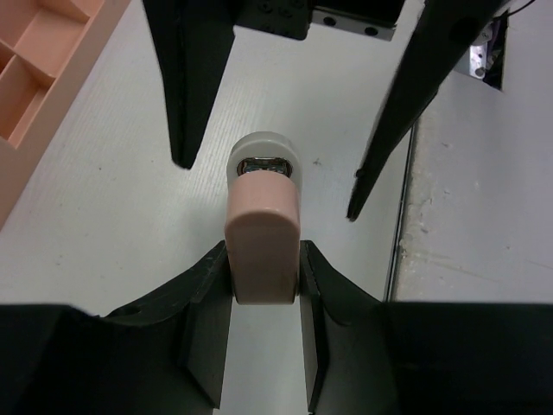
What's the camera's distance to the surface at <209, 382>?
9.9 centimeters
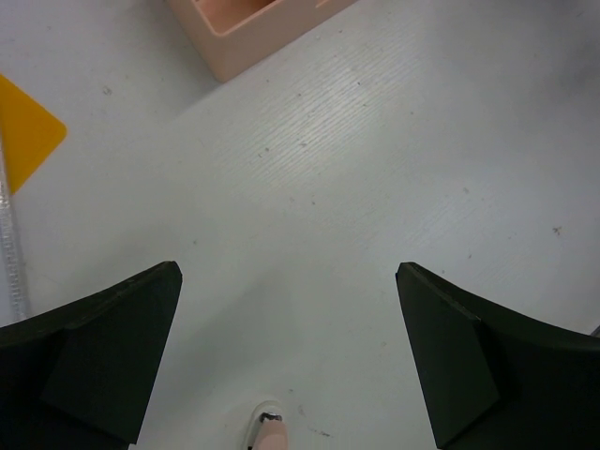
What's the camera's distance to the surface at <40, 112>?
26.3 centimeters
